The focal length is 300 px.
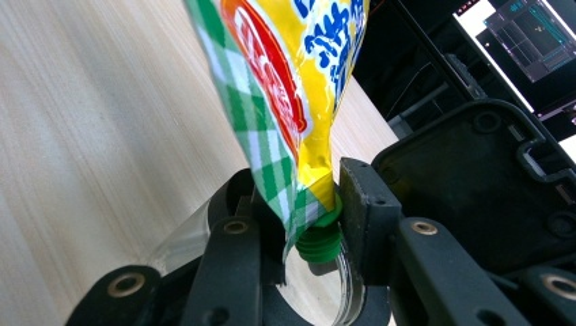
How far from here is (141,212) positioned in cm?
16.3

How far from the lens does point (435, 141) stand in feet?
0.470

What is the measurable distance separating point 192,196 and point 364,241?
0.454 ft

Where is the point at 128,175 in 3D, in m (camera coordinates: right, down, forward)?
(-0.091, 0.008, 0.169)

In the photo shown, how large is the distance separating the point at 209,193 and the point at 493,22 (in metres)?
1.718

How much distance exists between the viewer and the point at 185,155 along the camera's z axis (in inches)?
8.03

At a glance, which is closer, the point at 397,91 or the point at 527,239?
the point at 527,239

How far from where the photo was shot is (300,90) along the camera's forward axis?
0.077 metres

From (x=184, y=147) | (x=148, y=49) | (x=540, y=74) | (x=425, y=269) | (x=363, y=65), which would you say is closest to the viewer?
(x=425, y=269)

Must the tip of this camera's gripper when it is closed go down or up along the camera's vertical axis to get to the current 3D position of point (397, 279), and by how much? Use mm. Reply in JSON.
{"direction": "down", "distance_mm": 23}

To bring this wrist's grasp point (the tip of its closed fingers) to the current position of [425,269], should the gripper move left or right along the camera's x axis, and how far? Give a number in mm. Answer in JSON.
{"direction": "right", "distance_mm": 18}

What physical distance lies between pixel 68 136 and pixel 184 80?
10.6 centimetres

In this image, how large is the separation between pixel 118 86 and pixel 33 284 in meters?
0.128

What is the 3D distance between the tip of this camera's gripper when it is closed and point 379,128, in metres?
0.446

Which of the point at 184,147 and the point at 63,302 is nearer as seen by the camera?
the point at 63,302

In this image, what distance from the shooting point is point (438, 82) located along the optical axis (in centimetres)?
163.2

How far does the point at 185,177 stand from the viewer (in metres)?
0.194

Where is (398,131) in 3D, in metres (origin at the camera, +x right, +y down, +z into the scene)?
(0.638, -0.181, 1.689)

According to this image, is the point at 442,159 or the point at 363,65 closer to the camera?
the point at 442,159

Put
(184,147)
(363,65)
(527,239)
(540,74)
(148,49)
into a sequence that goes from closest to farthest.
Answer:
(527,239) < (184,147) < (148,49) < (540,74) < (363,65)

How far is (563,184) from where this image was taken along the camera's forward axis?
0.115 metres

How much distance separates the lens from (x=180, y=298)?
2.55 inches

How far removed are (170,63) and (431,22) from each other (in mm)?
1636

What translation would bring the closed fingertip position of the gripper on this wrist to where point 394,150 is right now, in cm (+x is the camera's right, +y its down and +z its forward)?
(4.7, -1.3, 4.1)

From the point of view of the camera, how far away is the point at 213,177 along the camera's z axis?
0.211 m

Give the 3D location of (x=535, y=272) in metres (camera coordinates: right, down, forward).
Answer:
(0.052, 0.023, 0.061)

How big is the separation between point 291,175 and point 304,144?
17 millimetres
